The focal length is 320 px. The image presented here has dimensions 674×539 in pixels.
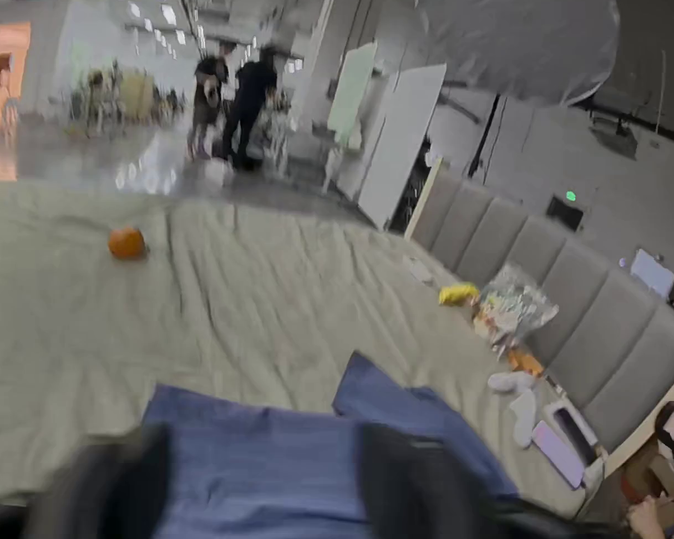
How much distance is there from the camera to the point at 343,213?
11.521 ft

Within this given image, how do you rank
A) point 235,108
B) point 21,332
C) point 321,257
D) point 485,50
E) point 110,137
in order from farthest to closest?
point 110,137 → point 235,108 → point 485,50 → point 321,257 → point 21,332

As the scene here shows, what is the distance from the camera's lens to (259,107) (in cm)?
349.1

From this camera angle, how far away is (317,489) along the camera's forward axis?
0.29 meters

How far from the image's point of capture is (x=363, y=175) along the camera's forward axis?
12.479 ft

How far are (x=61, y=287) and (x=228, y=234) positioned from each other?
1.485 feet

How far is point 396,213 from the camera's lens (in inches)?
120.28

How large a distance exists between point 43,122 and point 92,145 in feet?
8.84

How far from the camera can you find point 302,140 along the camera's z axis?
5375 mm

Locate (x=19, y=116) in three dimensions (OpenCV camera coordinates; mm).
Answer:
(-5940, -3277, 3498)

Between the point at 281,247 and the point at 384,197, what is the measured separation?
8.468 feet

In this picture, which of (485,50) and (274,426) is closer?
(274,426)

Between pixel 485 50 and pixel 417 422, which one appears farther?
pixel 485 50

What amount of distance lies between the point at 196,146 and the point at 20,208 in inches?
149.59

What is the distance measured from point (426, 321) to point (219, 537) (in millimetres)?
637

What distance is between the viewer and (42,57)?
3.34m

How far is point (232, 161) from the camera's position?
3.70 meters

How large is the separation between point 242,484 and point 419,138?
299.4 cm

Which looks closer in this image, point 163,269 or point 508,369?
point 163,269

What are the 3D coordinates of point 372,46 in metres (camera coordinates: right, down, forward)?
(0.618, -2.919, 3.547)

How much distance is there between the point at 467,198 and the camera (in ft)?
3.67

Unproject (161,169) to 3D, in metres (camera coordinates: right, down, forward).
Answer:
(-1.899, -1.158, 3.027)

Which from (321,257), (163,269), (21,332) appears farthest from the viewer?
(321,257)
